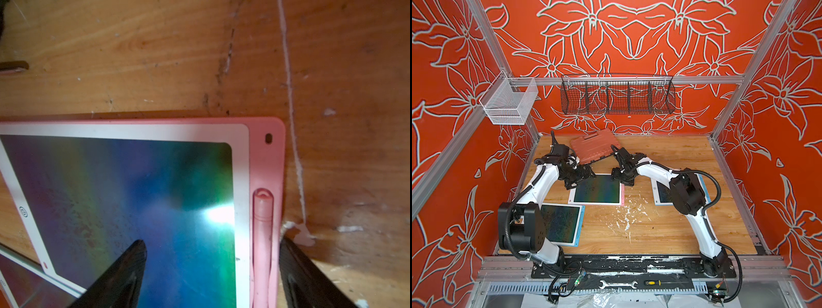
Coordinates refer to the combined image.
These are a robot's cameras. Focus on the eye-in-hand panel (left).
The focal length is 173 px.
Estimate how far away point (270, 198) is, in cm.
8.6
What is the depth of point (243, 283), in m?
0.107
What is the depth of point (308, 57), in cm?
6.9
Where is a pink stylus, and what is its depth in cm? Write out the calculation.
Position in the image: (263, 226)
Opposite edges: (252, 247), (272, 248)
Span in the image = √((272 - 252)² + (248 - 247)²) = 20 px
Real span ≈ 1.1 cm
Depth = focal length · real span / span in the image = 173 · 1.1 / 20 = 9.5 cm
